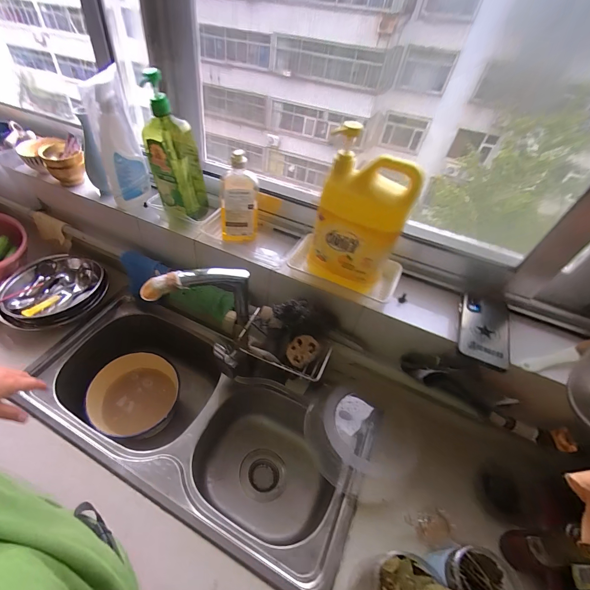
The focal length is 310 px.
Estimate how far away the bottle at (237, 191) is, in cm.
66.4
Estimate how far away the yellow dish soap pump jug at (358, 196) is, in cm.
52.4
